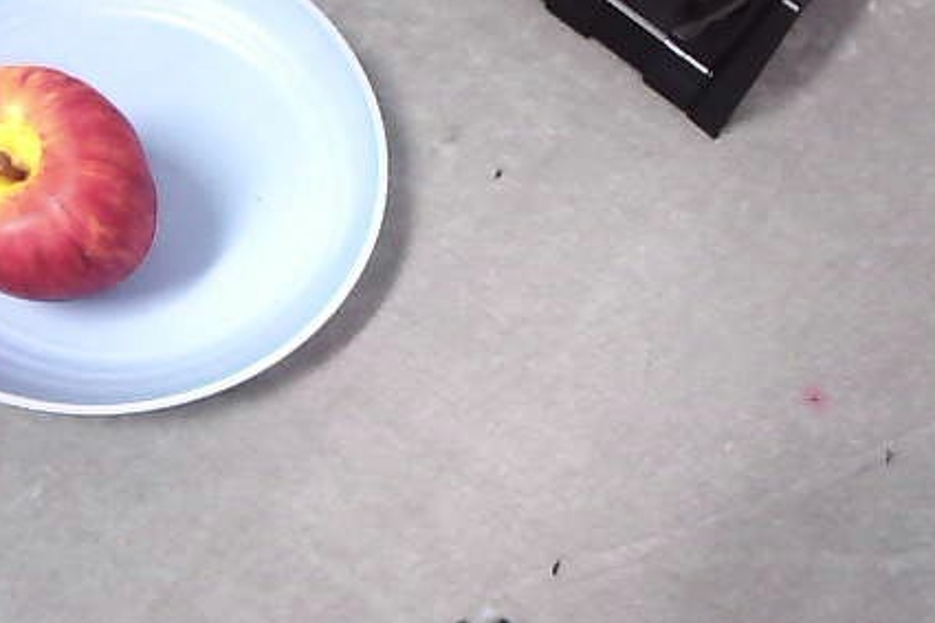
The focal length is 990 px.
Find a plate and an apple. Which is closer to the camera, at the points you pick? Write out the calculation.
Plate: at (238, 126), depth ≈ 39.3 cm
Apple: at (34, 181), depth ≈ 30.0 cm
Comparison: 30.0 < 39.3
Closer to the camera: apple
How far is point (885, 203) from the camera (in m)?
0.435
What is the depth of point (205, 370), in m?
0.356
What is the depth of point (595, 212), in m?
0.410
